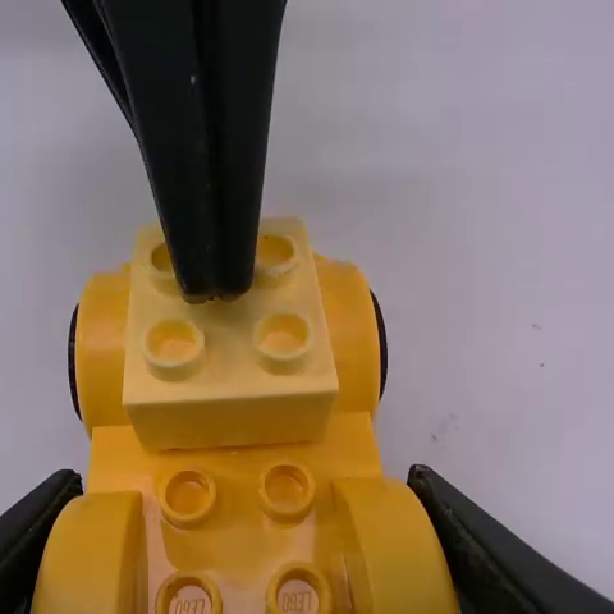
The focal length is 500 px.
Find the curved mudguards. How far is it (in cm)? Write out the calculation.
Location: (90, 563)
Edge pixels: (44, 552), (143, 552)
Span in the image = 143 - 44 = 99 px
Real span ~ 1.4 cm
Depth = focal length * real span / span in the image = 500 * 1.4 / 99 = 7.1 cm
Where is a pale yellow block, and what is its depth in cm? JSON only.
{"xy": [230, 370], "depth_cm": 7.4}
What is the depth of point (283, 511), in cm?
7.6
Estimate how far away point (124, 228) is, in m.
0.152
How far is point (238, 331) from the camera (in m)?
0.077
